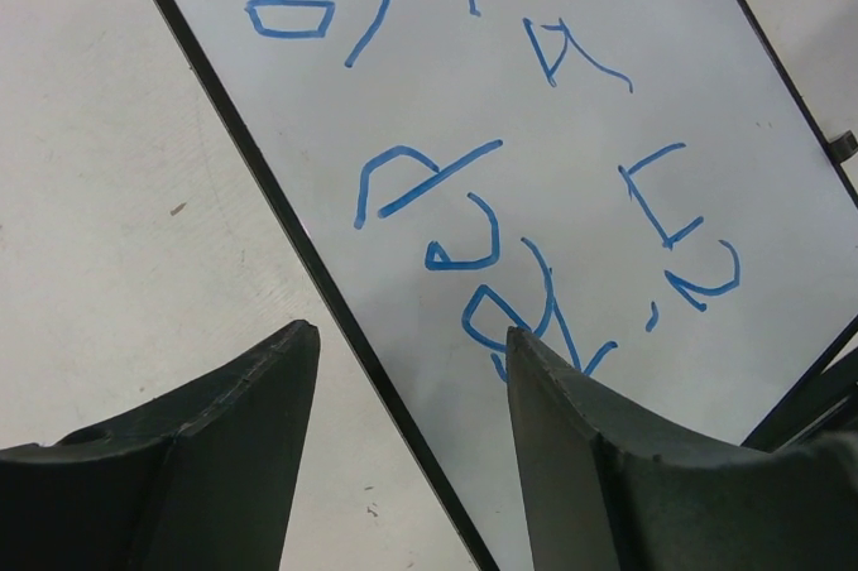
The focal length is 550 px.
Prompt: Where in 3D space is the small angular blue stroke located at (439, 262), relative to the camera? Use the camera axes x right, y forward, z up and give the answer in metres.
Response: (0.005, 0.200, 0.005)

